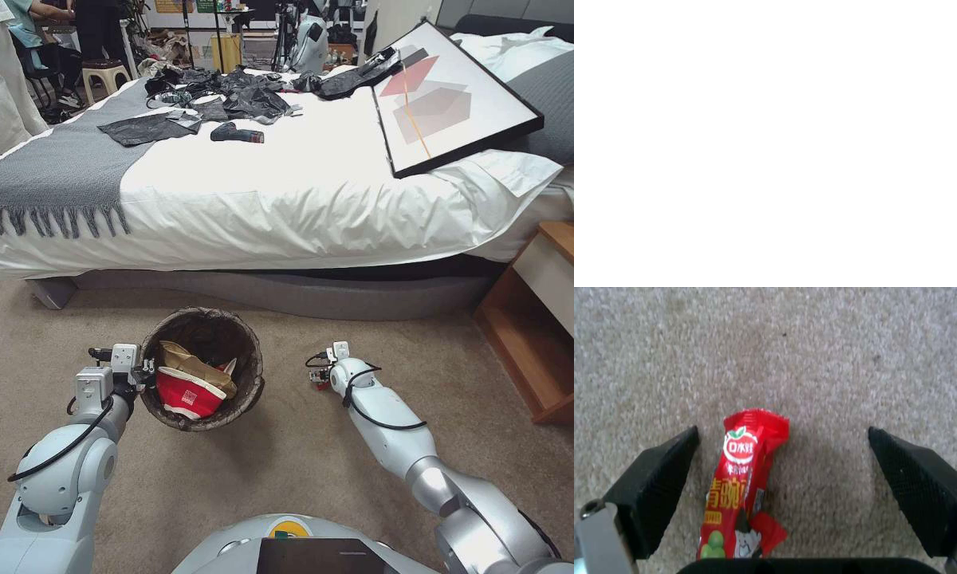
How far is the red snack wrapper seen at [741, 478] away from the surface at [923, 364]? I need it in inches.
approximately 5.4in
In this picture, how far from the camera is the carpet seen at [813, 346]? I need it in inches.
approximately 5.3in
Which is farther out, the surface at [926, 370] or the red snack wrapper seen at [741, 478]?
the surface at [926, 370]
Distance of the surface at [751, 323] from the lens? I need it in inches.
approximately 5.4in
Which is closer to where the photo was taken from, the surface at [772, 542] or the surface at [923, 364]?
the surface at [772, 542]
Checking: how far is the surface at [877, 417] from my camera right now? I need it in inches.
approximately 5.2in
